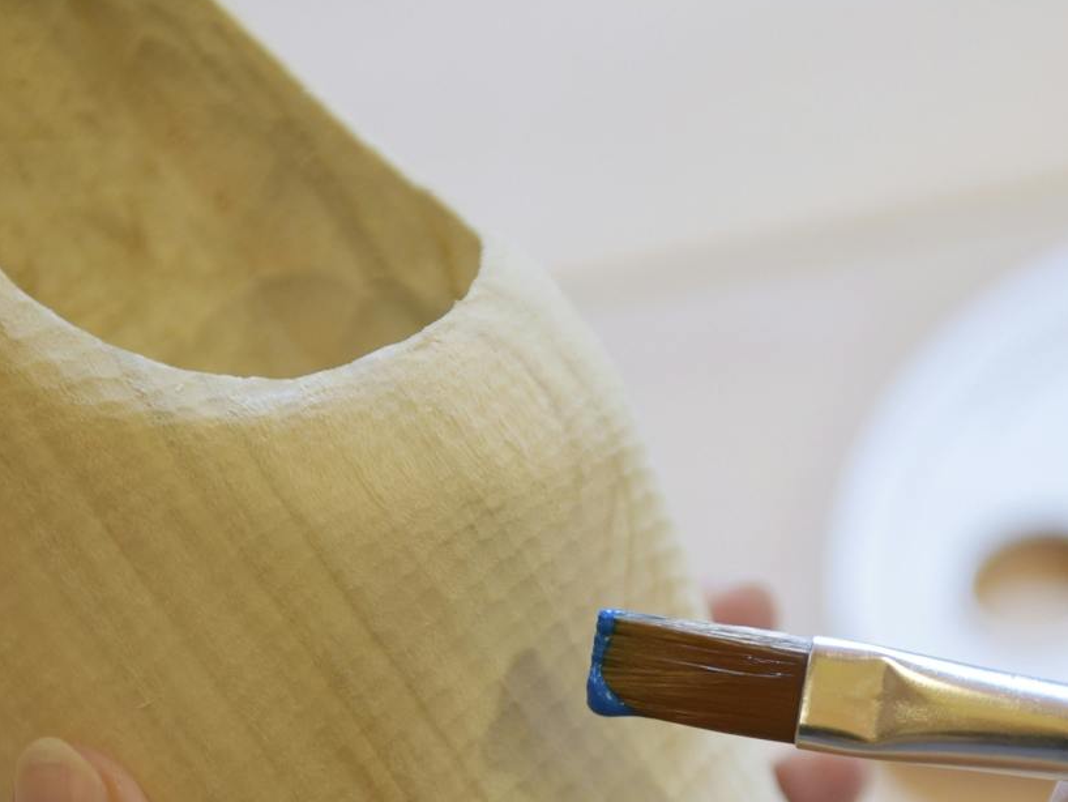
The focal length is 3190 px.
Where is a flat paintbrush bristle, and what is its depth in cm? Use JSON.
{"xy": [697, 675], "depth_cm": 37.3}
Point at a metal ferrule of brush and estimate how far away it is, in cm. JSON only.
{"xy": [966, 717], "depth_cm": 37.0}
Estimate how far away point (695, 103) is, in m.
0.645
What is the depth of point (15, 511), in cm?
39.4
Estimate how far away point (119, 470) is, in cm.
39.1
